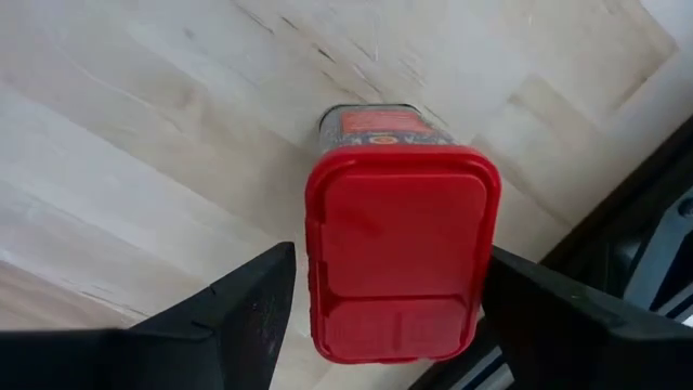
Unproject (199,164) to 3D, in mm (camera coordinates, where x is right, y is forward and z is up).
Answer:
(-71, 162, 15)

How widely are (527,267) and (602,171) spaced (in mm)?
125

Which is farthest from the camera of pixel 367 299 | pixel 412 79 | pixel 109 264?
pixel 109 264

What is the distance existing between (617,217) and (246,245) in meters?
0.188

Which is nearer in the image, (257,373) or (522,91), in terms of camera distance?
(257,373)

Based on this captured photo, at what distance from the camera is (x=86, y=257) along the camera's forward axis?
17.7 cm

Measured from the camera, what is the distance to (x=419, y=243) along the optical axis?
3.37 inches

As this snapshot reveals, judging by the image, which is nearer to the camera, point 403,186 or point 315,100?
point 403,186

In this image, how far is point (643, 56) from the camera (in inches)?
6.03

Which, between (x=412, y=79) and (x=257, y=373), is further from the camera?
(x=412, y=79)

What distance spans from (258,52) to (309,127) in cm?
3.7

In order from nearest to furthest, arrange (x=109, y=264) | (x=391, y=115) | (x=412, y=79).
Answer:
1. (x=391, y=115)
2. (x=412, y=79)
3. (x=109, y=264)

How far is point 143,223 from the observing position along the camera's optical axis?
0.172 meters

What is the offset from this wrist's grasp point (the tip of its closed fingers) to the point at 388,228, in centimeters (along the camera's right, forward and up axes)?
(-0.2, -2.6, 1.1)

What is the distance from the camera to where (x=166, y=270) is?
183 mm

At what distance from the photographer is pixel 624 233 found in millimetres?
172

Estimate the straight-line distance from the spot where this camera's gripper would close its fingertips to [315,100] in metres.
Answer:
0.080

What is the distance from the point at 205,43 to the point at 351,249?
0.365 ft

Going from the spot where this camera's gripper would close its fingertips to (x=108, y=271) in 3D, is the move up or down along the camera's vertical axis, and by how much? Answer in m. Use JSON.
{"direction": "down", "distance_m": 0.020}

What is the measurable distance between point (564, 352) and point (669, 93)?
16.0 cm

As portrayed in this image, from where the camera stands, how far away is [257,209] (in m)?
0.172

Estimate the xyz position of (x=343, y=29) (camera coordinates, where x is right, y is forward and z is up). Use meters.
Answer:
(-0.004, 0.143, 0.068)

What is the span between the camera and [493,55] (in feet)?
0.491

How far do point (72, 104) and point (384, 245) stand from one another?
15.1 centimetres

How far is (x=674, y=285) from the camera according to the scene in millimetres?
177

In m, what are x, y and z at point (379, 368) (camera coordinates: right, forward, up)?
(0.016, 0.223, -0.109)

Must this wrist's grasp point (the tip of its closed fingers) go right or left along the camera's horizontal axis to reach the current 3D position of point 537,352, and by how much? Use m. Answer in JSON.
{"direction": "right", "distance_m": 0.029}
